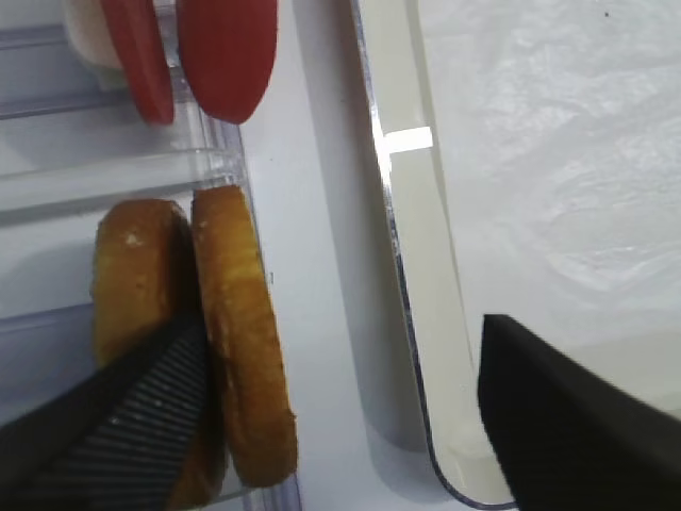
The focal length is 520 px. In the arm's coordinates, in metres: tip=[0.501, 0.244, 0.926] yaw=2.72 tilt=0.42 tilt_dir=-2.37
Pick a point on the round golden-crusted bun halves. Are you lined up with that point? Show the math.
Round golden-crusted bun halves: at (238, 341)
Spot straight below the gripper: (300, 298)
Gap right in the picture ≈ -0.024 m
Gap up in the picture ≈ 0.002 m
Picture right, in the arm's axes = (cos(yaw), sin(yaw)) = (cos(2.72), sin(2.72)) = (-0.912, 0.409)
Picture up, in the arm's axes = (-sin(yaw), cos(yaw)) = (-0.409, -0.912)
Move = gap right · picture right + gap up · picture up = -0.024 · (-0.912, 0.409) + 0.002 · (-0.409, -0.912) = (0.021, -0.012) m
Target = tip + move = (0.501, 0.244) + (0.021, -0.012) = (0.522, 0.232) m
Distance to move = √(0.021² + (-0.012)²) = 0.024 m
Lined up (within 0.02 m)? 0.024 ≥ 0.02, so no
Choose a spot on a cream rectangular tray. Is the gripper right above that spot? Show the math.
Cream rectangular tray: at (410, 224)
Spot straight below the gripper: (300, 298)
Gap right in the picture ≈ 0.050 m
Gap up in the picture ≈ 0.033 m
Picture right, in the arm's axes = (cos(yaw), sin(yaw)) = (cos(2.72), sin(2.72)) = (-0.912, 0.409)
Picture up, in the arm's axes = (-sin(yaw), cos(yaw)) = (-0.409, -0.912)
Move = gap right · picture right + gap up · picture up = 0.050 · (-0.912, 0.409) + 0.033 · (-0.409, -0.912) = (-0.059, -0.010) m
Target = tip + move = (0.501, 0.244) + (-0.059, -0.010) = (0.442, 0.234) m
Distance to move = √((-0.059)² + (-0.010)²) = 0.060 m
Lined up (within 0.02 m)? 0.060 ≥ 0.02, so no
